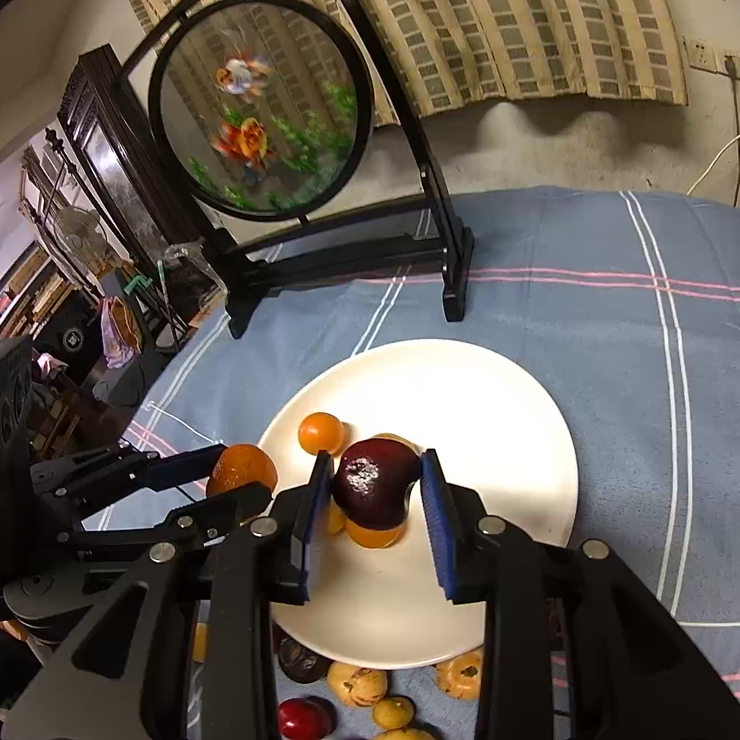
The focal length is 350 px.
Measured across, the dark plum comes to 0.023 meters.
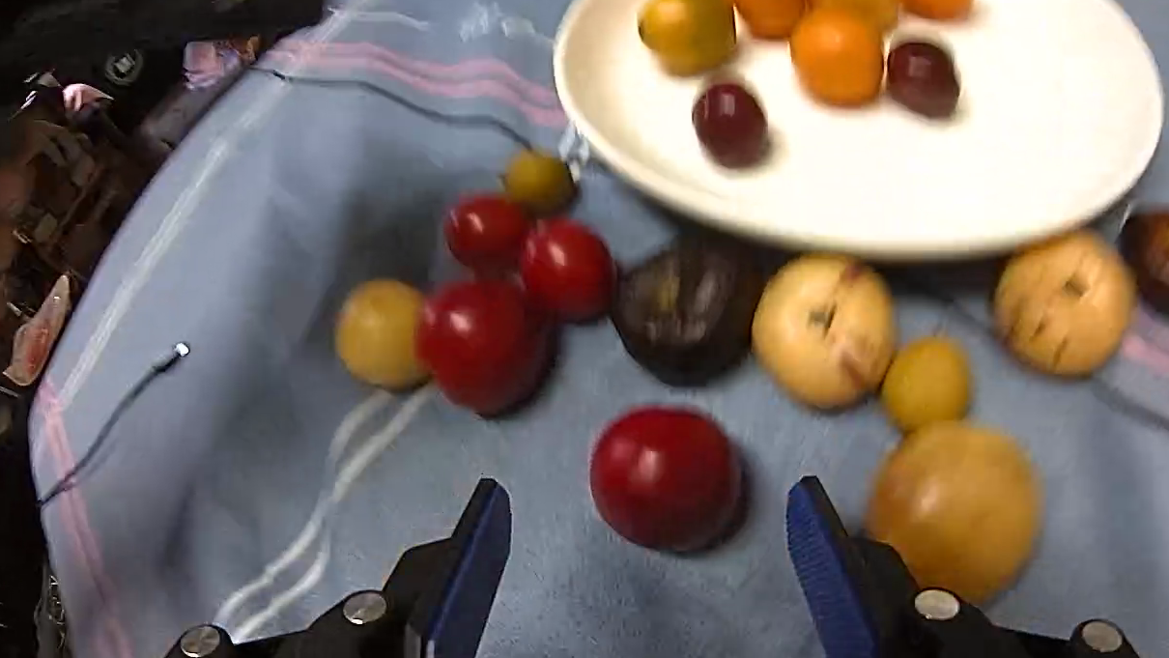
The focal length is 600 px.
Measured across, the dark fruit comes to 0.041 meters.
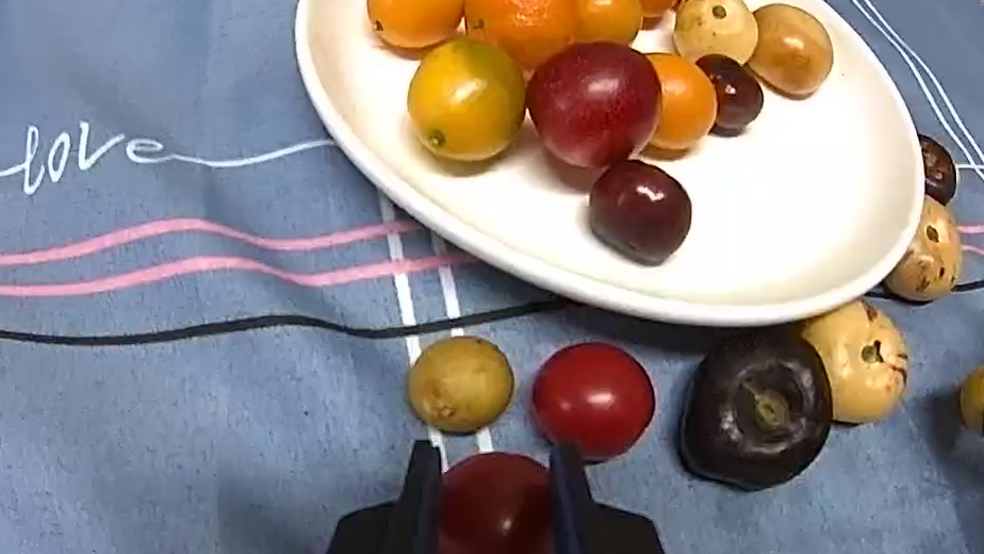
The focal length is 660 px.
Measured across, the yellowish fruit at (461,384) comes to 0.028 meters.
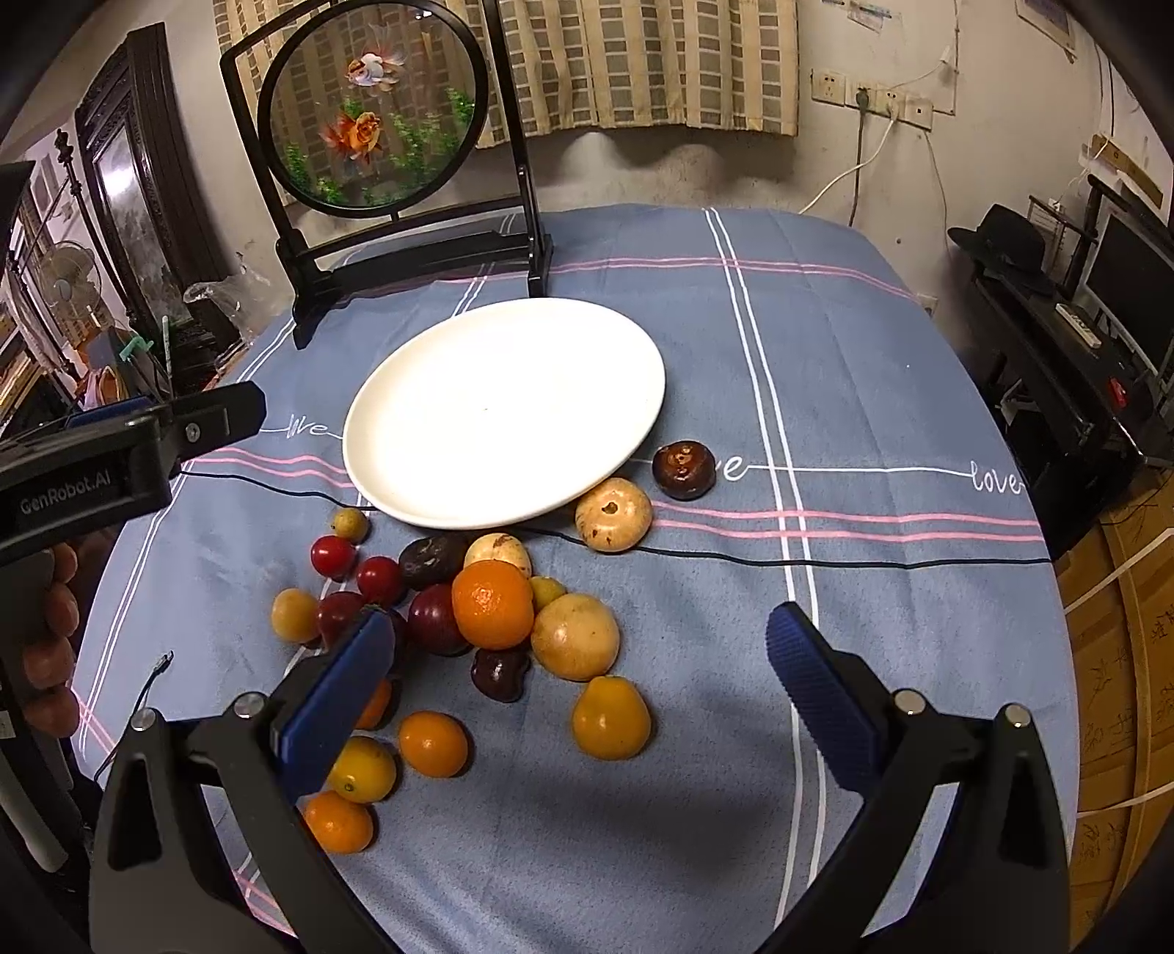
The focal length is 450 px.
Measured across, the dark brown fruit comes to 0.041 meters.
